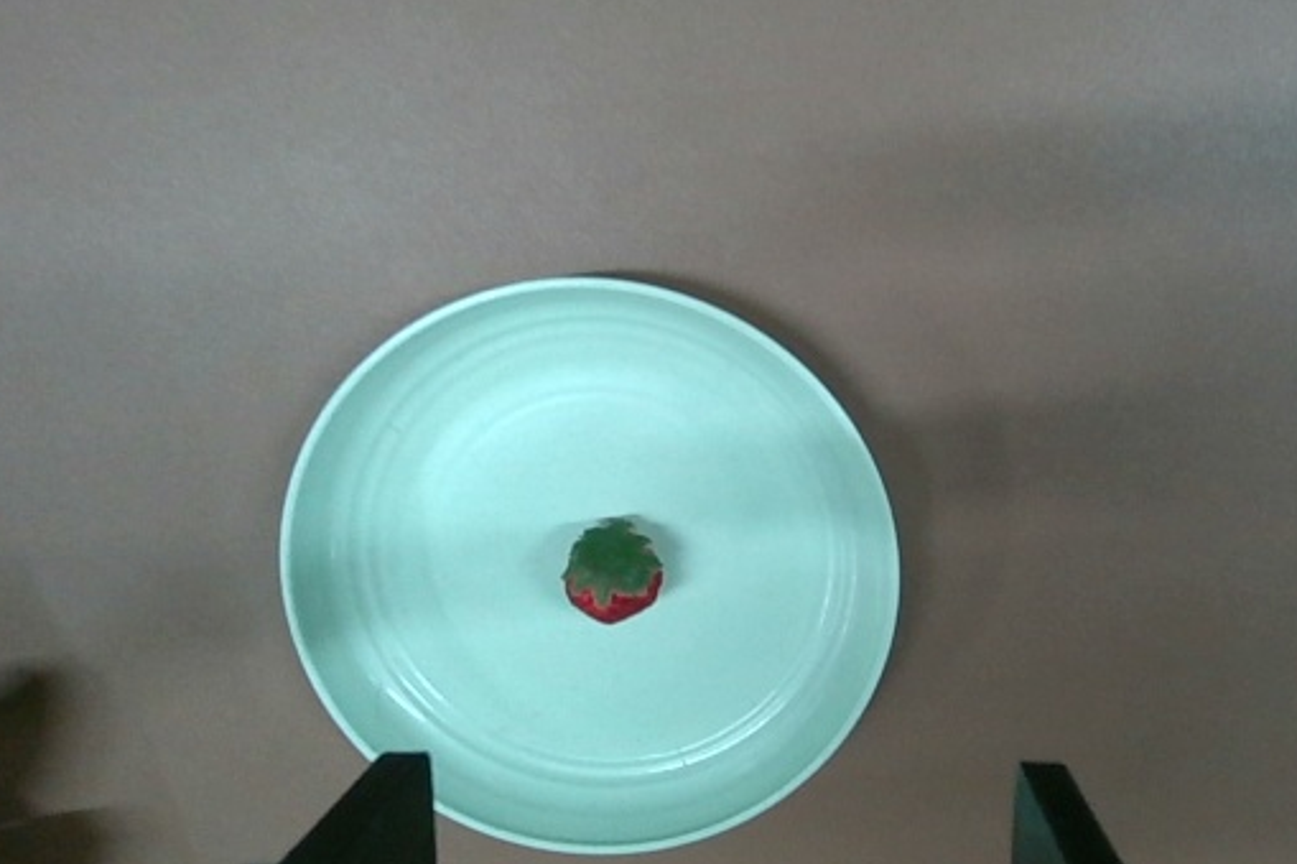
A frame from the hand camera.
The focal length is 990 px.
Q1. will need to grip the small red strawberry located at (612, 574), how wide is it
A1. Approximately 31 mm.

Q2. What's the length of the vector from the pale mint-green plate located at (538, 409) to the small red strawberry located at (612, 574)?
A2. Approximately 60 mm.

